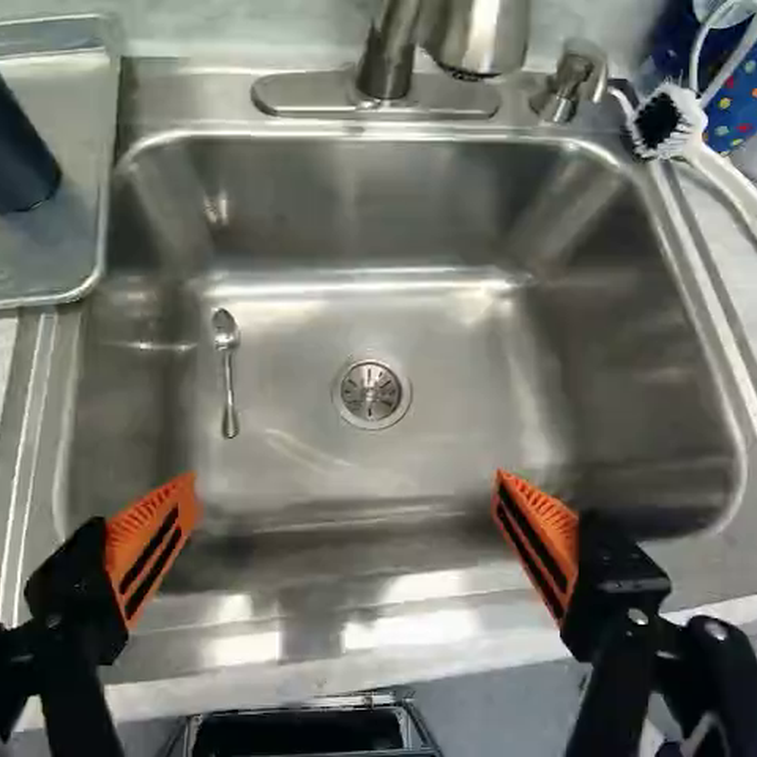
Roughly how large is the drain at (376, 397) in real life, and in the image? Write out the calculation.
Physical size ≈ 10.4 cm
Edges: (337, 378), (405, 412)
Apparent size = √((405 - 337)² + (412 - 378)²) = 76 px
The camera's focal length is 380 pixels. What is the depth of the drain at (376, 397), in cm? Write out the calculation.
Depth = focal length · physical size / apparent size = 380 · 10.4 / 76 = 52.0 cm
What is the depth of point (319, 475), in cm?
47.9
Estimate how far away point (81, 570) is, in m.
0.113
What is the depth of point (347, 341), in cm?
53.7
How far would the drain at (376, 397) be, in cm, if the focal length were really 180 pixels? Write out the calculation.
Depth = focal length · physical size / apparent size = 180 · 10.4 / 76 = 24.6 cm
